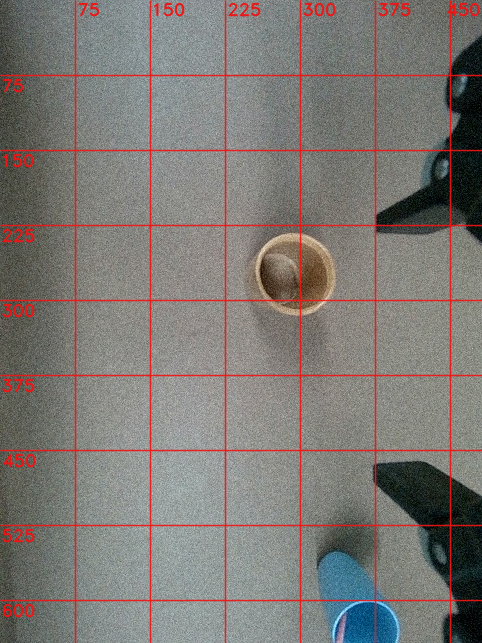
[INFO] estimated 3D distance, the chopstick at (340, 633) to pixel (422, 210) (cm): 54.2
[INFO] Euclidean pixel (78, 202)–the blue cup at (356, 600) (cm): 57.2
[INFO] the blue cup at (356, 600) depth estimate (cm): 43.5
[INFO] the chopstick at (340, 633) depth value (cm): 46.3
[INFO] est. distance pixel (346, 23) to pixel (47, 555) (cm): 78.9
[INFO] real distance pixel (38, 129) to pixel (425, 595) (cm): 81.4
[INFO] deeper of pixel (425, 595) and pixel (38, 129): pixel (425, 595)
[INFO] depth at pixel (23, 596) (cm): 49.6
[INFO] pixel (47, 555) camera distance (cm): 49.6
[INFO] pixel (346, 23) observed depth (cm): 49.8
